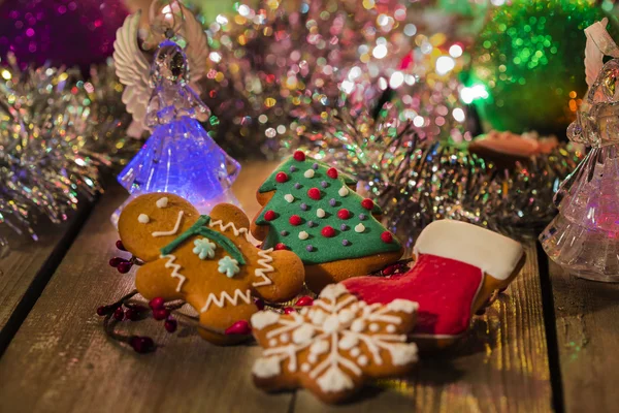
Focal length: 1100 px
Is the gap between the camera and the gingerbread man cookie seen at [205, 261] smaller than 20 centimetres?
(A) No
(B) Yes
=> (A)
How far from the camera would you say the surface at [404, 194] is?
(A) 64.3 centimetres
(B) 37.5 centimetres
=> (A)
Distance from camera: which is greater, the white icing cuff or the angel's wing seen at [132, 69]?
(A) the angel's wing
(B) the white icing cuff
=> (A)
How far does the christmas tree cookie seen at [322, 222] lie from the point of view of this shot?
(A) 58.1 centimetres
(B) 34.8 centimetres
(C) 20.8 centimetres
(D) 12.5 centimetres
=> (A)
